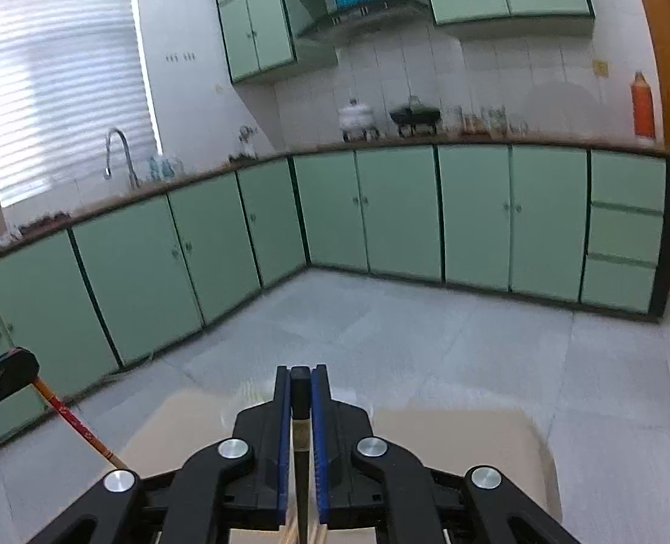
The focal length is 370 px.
Question: How far is the point at x=192, y=149 from me, looking through this camera?
Answer: Estimated at 7.2 ft.

Question: Range to the point at x=337, y=293?
Answer: The depth is 6.8 ft.

Question: Could you check which is nearer to the camera, the point at x=107, y=258 or the point at x=471, y=254?
Answer: The point at x=107, y=258 is closest.

Question: What's the length of the vector from the point at x=192, y=149 to the point at x=166, y=258?
Answer: Just about 3.2 ft.

Question: Camera-to-point at x=140, y=65 range?
Answer: Roughly 5.9 ft from the viewpoint.

Question: Estimate how far from the lens the point at x=268, y=125 is.
Answer: 8.8 ft, roughly.

Question: Give me the range from the camera to the point at x=166, y=258.
Answer: The depth is 5.2 ft.

